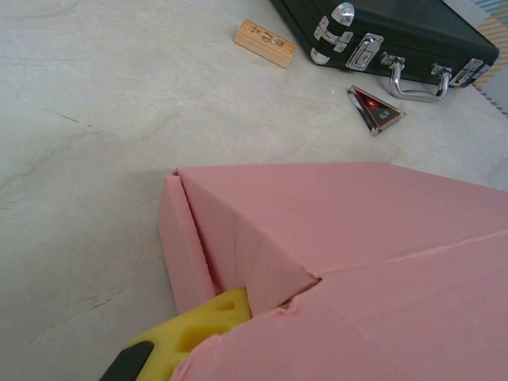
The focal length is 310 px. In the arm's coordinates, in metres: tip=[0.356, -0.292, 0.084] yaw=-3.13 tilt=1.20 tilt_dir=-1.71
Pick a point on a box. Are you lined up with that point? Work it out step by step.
Box: at (334, 222)
Going straight down, the gripper lands at: (252, 309)
Offset right in the picture ≈ 0.021 m
Offset up in the picture ≈ 0.024 m
Picture right, in the arm's axes = (cos(yaw), sin(yaw)) = (cos(-3.13), sin(-3.13)) = (-1.000, -0.012)
Picture up, in the arm's axes = (-sin(yaw), cos(yaw)) = (0.012, -1.000)
Move = offset right × picture right + offset up × picture up = 0.021 × (-1.000, -0.012) + 0.024 × (0.012, -1.000) = (-0.021, -0.024) m
Goal = tip + move = (0.356, -0.292) + (-0.021, -0.024) = (0.335, -0.316) m
Length of the move = √((-0.021)² + (-0.024)²) = 0.032 m
Lined up (within 0.02 m)? 0.032 ≥ 0.02, so no
